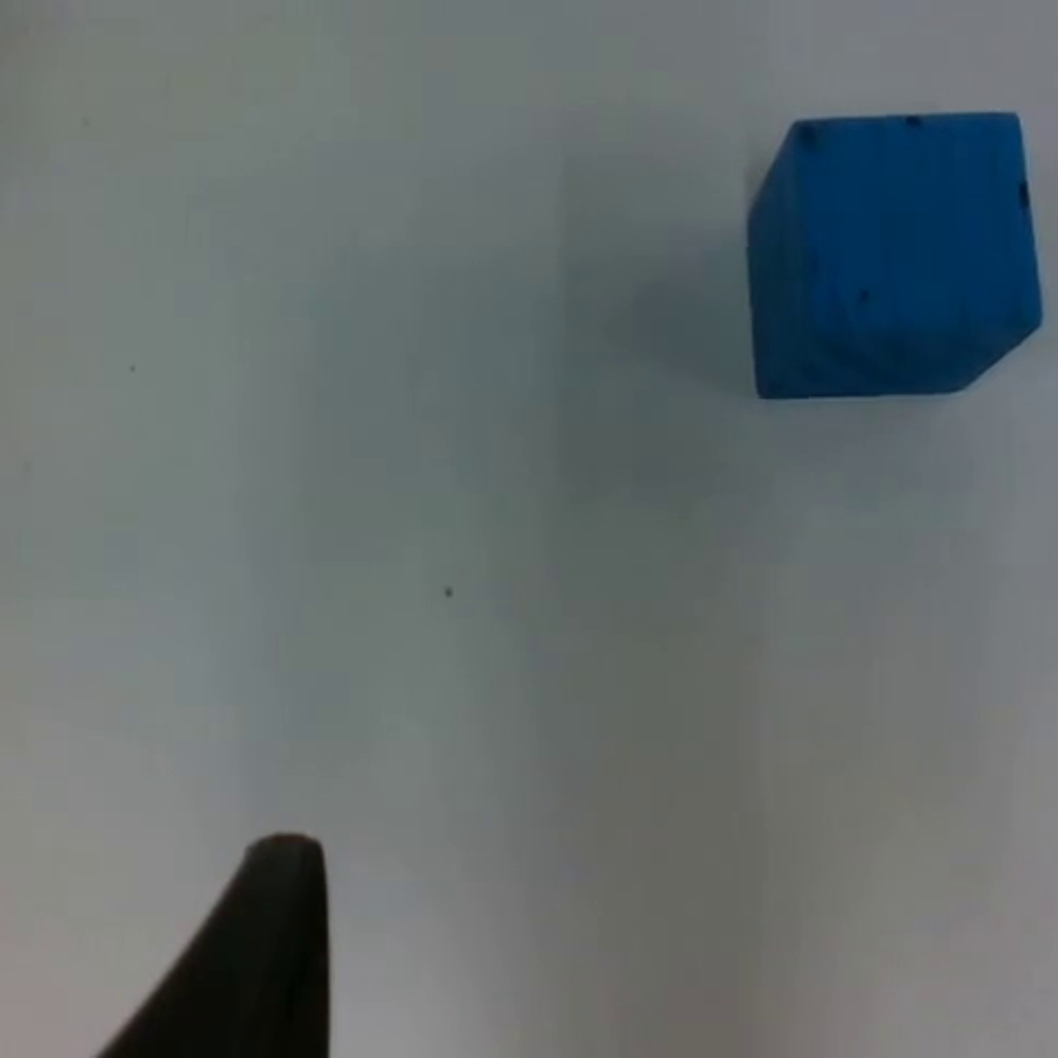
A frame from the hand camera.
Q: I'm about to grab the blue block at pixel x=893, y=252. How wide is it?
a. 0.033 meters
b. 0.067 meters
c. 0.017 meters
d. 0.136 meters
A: b.
